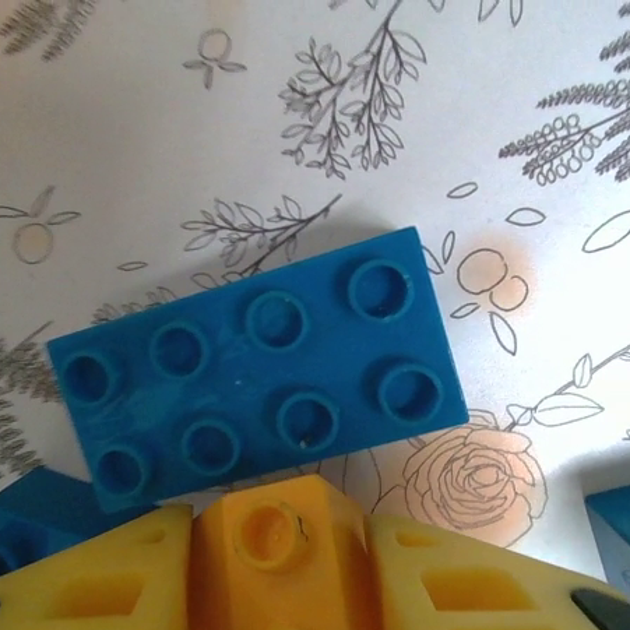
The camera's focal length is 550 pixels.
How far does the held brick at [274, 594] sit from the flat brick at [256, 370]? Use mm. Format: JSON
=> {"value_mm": 32}
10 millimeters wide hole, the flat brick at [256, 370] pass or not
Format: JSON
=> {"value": false}
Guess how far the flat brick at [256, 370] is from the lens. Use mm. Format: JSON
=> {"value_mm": 86}
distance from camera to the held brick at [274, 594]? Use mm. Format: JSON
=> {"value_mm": 73}
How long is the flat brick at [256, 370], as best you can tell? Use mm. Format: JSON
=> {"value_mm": 62}
